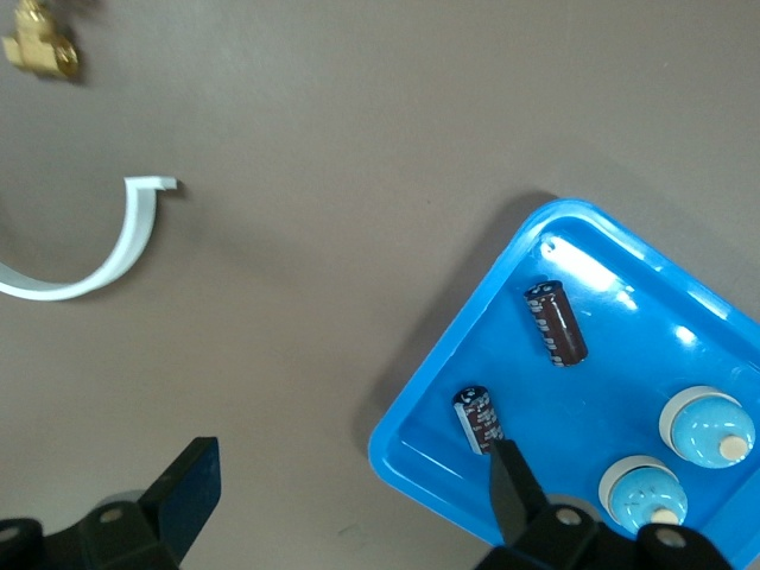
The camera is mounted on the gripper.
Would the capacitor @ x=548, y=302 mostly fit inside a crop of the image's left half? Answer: No.
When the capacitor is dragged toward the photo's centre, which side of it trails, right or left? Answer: Right.
